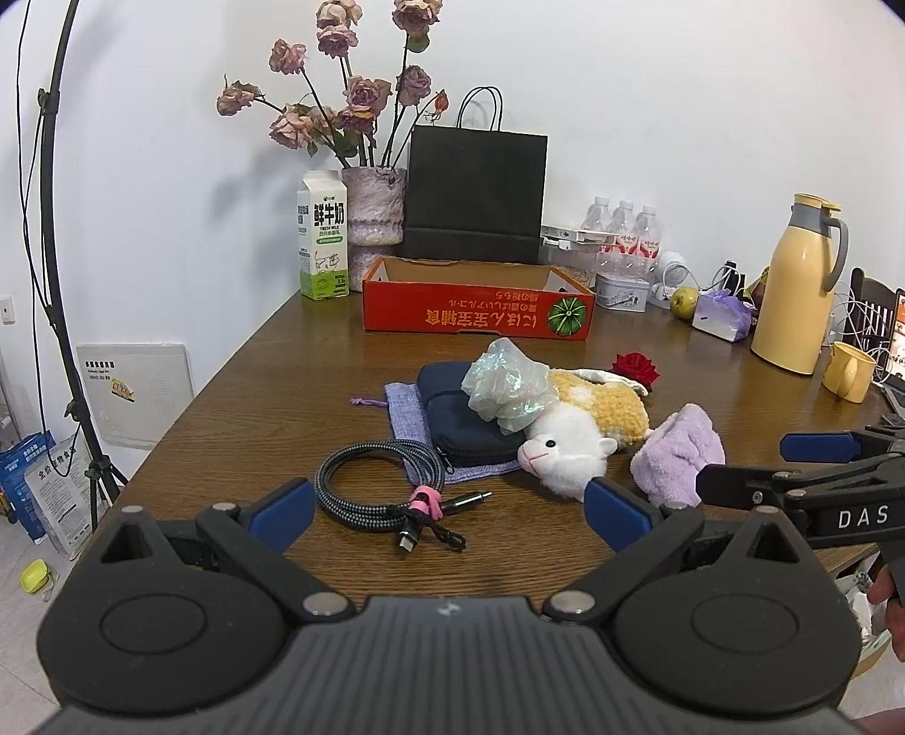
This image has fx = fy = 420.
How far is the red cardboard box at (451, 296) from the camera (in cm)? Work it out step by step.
Real size ≈ 31.4 cm
Edge pixels: (363, 292), (593, 303)
Size in the image = √((593 - 363)² + (303 - 292)²) = 230 px
Distance from the camera = focal length × real size / size in the image = 420 × 31.4 / 230 = 57.3 cm
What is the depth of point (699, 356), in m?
0.579
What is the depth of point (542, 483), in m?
0.268
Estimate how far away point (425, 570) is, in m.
0.217
